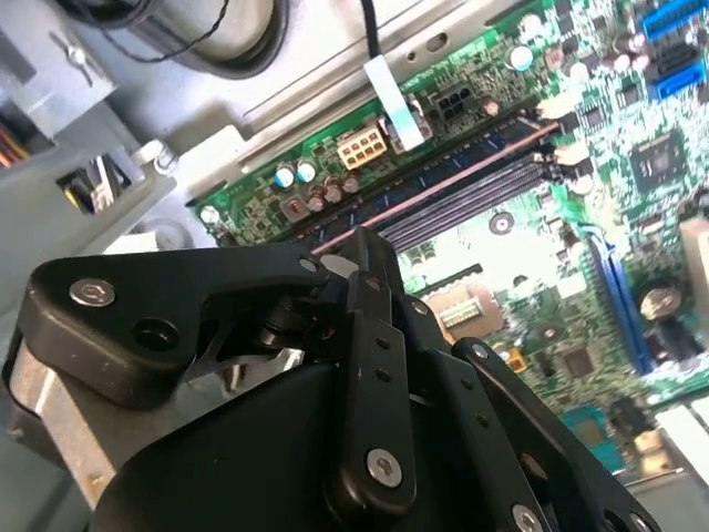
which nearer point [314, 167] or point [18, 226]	point [18, 226]
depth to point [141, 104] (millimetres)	194
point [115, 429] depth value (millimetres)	62
